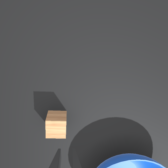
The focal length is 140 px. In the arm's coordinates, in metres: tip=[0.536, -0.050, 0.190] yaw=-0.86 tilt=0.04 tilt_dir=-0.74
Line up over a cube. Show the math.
Cube: at (56, 124)
Going straight down, the gripper lands at: (67, 98)
Offset right in the picture ≈ -0.021 m
Offset up in the picture ≈ -0.032 m
Picture right, in the arm's axes = (cos(yaw), sin(yaw)) = (cos(-0.86), sin(-0.86)) = (0.652, -0.758)
Picture up, in the arm's axes = (-sin(yaw), cos(yaw)) = (0.758, 0.652)
Move = offset right * picture right + offset up * picture up = -0.021 * (0.652, -0.758) + (-0.032) * (0.758, 0.652) = (-0.038, -0.005) m
New position = tip + move = (0.536, -0.050) + (-0.038, -0.005) = (0.498, -0.055) m
Length of the move = sqrt((-0.038)^2 + (-0.005)^2) = 0.038 m
Lined up to begin with (within 0.02 m)? 0.038 >= 0.02, so no
